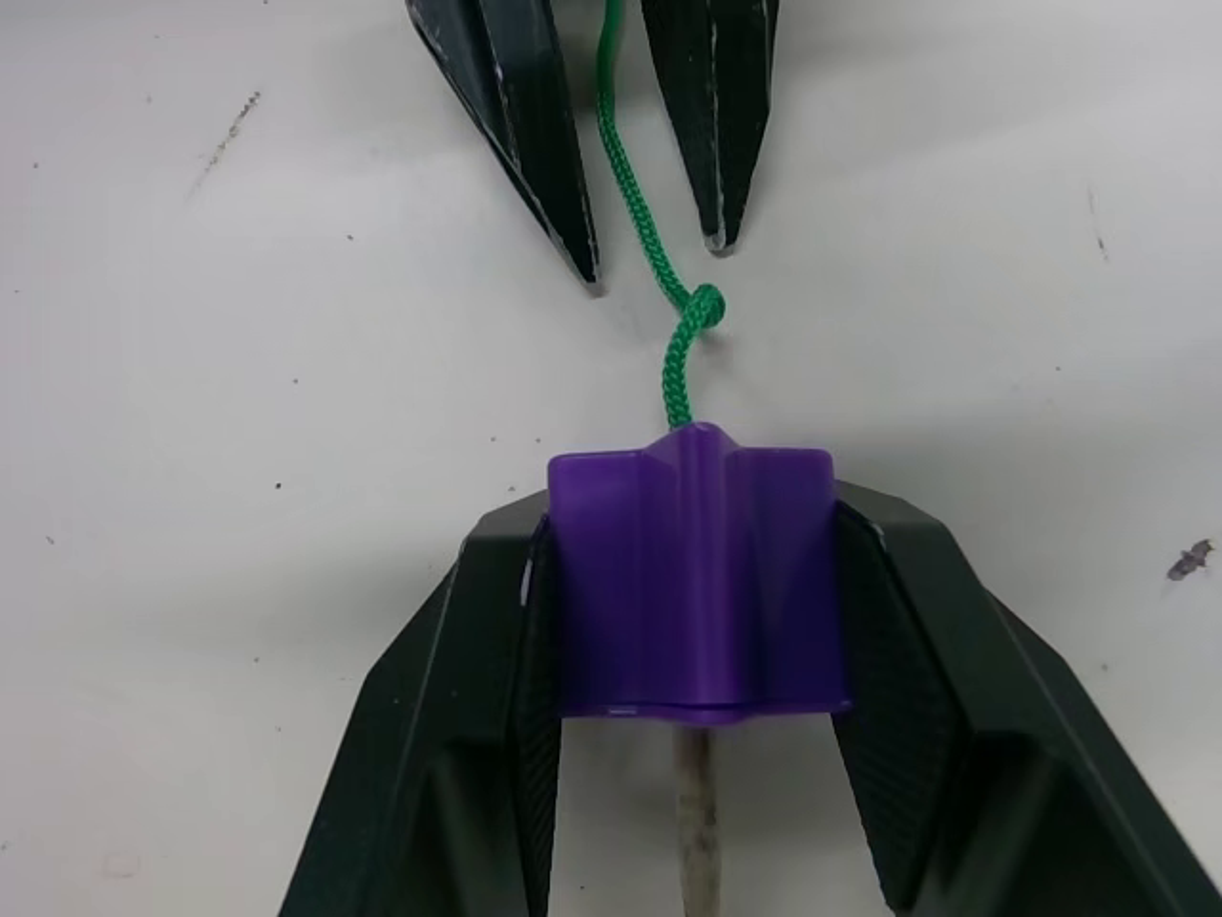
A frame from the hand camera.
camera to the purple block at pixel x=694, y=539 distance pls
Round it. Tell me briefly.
From the lens, the purple block at pixel x=694, y=539 is about 0.07 m away.
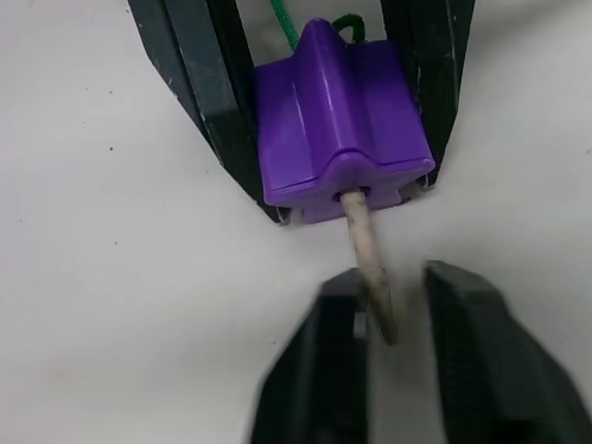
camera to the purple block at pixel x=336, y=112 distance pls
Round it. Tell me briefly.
From the lens, the purple block at pixel x=336, y=112 is about 0.08 m away.
